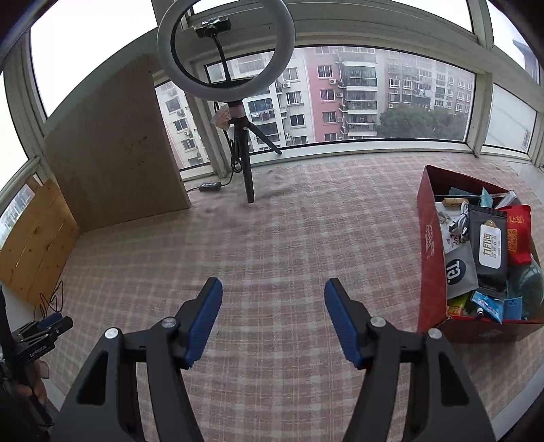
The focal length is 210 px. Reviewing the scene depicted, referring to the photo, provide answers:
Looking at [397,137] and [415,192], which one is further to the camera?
[397,137]

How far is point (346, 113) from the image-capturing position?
490 millimetres

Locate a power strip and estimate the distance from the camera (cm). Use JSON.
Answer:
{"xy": [210, 186], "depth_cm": 52.1}

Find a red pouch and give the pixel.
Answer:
[519,235]

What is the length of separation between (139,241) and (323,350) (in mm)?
474

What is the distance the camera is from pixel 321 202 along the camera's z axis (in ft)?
1.39

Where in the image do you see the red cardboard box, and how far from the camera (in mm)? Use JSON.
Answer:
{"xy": [430, 238], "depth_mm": 253}

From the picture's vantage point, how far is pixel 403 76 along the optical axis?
1.238 feet

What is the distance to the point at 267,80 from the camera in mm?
295

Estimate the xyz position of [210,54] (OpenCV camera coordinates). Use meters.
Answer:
(-0.136, -0.376, 0.328)

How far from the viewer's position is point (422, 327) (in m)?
0.20

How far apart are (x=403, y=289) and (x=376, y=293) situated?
0.05 m

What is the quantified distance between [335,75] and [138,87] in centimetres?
47.3

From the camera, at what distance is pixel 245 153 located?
1.381 feet

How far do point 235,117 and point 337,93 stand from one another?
0.940ft

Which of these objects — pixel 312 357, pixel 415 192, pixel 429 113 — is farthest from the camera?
pixel 429 113

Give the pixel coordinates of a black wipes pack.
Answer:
[488, 245]

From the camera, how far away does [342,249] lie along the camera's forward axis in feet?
1.10

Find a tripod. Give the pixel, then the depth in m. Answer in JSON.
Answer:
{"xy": [243, 143], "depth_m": 0.413}

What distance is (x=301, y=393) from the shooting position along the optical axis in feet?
0.65

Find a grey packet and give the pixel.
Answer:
[459, 269]

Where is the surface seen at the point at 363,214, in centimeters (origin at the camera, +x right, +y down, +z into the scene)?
(17.5, -2.3, 37.9)

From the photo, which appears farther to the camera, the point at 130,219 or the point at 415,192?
the point at 130,219
